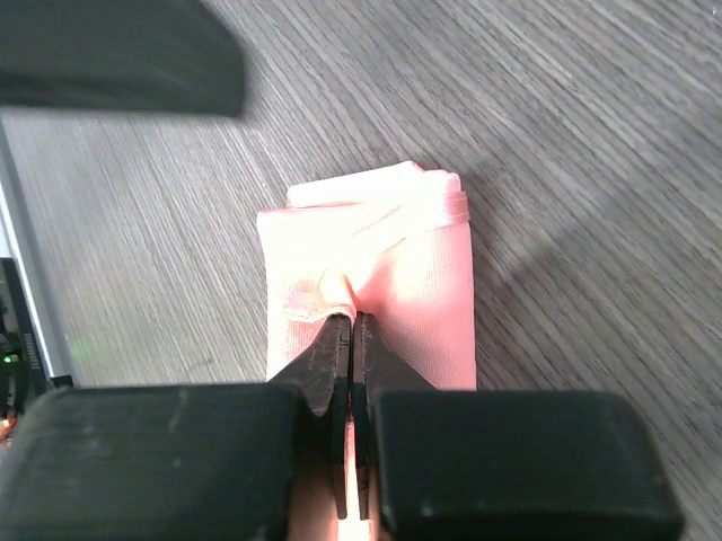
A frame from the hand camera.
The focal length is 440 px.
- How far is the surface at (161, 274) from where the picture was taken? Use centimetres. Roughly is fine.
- Roughly 24 centimetres
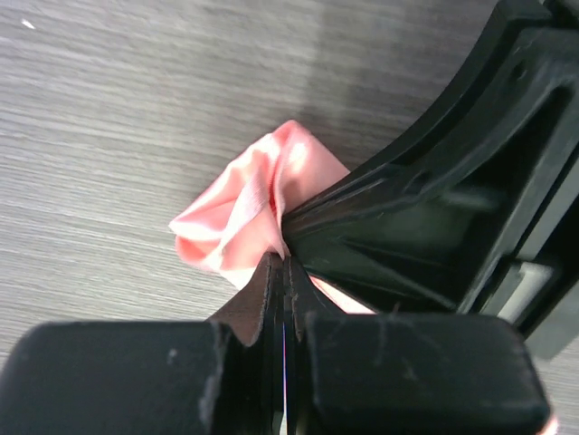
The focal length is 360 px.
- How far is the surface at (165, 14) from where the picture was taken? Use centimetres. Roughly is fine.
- Roughly 14 centimetres
